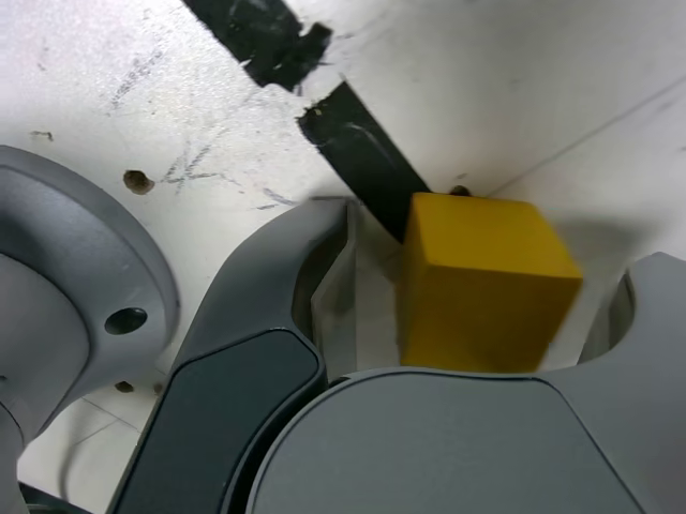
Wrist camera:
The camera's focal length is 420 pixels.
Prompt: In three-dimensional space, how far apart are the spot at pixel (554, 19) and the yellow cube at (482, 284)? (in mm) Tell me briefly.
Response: Best guess: 71mm.

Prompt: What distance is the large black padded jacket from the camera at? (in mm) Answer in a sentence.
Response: I don't see a large black padded jacket.

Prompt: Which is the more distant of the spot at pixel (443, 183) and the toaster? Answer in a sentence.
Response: I can't answer that: there isn't a toaster in the photo.

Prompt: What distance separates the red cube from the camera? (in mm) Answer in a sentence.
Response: I can't tell, because I don't see any red cube.

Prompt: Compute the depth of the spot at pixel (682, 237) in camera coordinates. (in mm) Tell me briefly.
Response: Close to 138mm.

